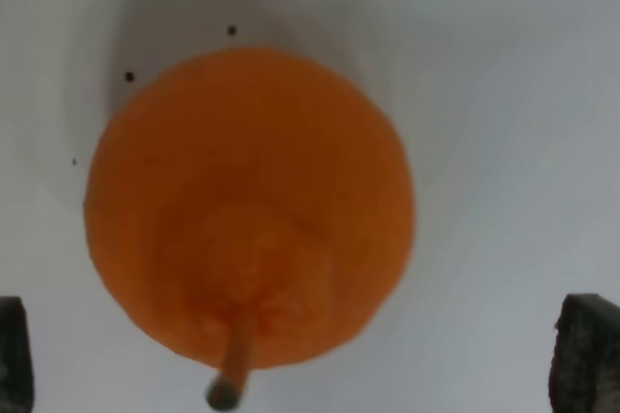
Under 7.9cm from my fingertips to the orange located at 250,207? (yes/no)

yes

